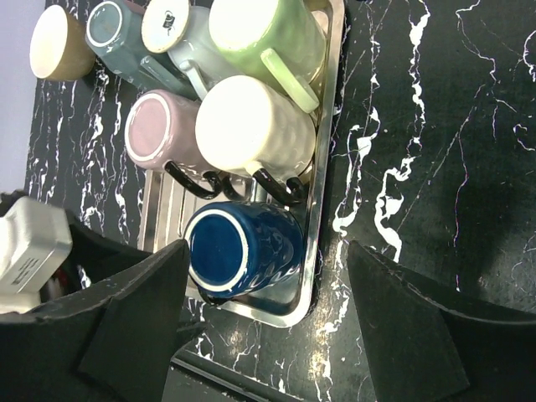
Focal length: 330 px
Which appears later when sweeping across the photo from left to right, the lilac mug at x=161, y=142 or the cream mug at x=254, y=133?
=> the cream mug
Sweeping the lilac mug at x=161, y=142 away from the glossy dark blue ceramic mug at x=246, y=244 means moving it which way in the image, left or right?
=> left
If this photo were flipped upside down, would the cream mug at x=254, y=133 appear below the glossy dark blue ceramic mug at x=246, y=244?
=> yes
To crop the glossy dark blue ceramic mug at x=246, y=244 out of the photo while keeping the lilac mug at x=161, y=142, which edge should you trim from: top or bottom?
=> bottom
